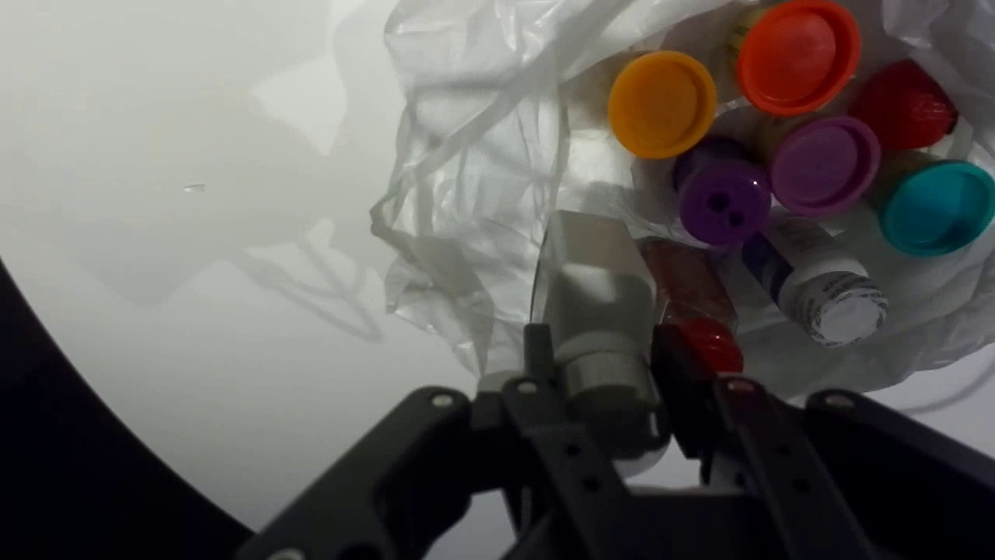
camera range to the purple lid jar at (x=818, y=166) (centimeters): 28.7
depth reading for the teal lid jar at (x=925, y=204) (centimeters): 29.1
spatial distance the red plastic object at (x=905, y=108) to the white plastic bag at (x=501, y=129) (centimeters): 20.0
